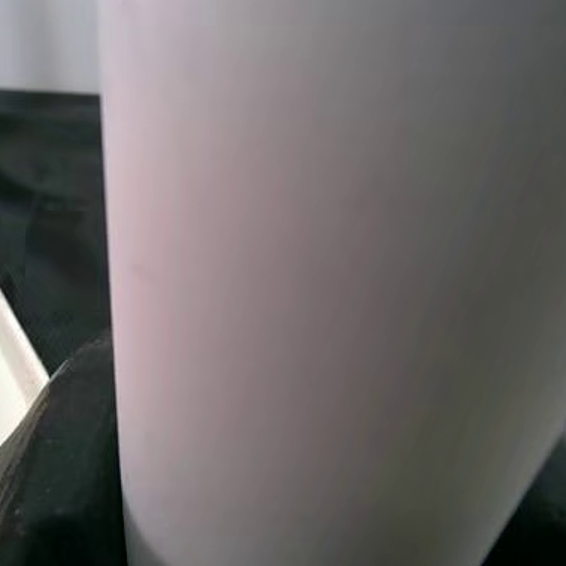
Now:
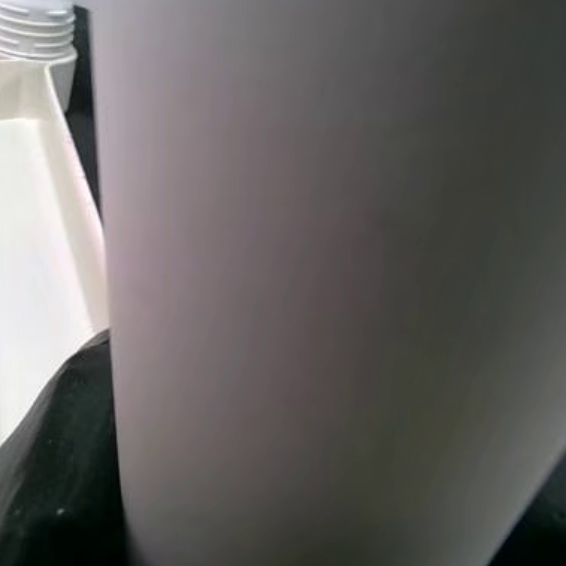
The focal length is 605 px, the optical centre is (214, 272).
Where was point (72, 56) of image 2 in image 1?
out of view
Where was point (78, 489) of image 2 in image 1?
on the gripper
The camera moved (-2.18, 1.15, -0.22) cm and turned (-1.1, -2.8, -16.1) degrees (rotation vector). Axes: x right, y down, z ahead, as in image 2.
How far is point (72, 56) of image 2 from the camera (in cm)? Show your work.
Same point in image 1: out of view, so can't triangulate
Depth by eye ~ 34.1 cm
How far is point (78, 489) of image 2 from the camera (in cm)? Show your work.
Same point in image 1: it moves with the camera, so can't triangulate
Depth by eye ~ 5.6 cm
